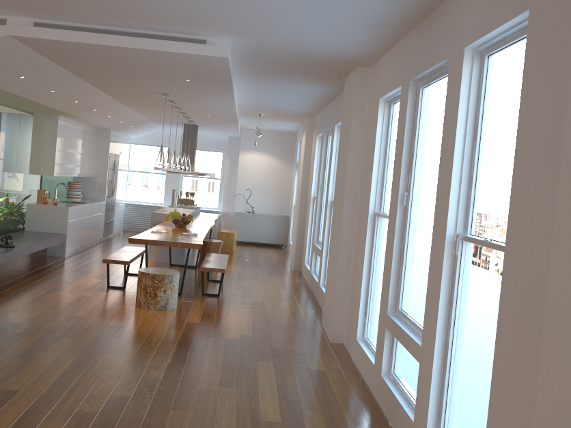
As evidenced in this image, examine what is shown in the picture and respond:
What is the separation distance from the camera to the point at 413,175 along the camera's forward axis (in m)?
4.26

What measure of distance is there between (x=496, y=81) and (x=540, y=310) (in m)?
1.33

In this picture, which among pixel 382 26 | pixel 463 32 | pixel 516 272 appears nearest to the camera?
pixel 516 272

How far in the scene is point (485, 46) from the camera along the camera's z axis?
3.09 m

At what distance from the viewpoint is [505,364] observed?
2443 mm

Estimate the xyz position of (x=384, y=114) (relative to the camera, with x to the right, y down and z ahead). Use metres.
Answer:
(0.86, -0.87, 5.27)

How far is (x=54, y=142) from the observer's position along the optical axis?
381 inches

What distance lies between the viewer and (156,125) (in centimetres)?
1320

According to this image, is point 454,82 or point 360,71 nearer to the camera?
point 454,82

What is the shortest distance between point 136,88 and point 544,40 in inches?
235

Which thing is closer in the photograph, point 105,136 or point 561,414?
point 561,414

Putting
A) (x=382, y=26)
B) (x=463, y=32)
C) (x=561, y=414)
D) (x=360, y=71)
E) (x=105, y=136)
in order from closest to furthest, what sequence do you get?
(x=561, y=414)
(x=463, y=32)
(x=382, y=26)
(x=360, y=71)
(x=105, y=136)

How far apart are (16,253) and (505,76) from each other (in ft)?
21.6

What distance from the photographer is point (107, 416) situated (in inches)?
147

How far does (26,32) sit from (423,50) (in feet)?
10.5

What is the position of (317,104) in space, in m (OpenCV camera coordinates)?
(0.47, -1.60, 8.79)

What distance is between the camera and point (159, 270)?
688 cm

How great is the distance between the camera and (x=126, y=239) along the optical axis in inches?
511

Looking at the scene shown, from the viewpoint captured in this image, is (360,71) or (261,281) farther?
(261,281)

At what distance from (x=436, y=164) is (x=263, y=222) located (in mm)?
10439

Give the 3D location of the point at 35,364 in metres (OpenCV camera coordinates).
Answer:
(-1.88, 1.13, 4.56)

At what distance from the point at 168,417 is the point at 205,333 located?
2.08 m

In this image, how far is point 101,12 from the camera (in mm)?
4625
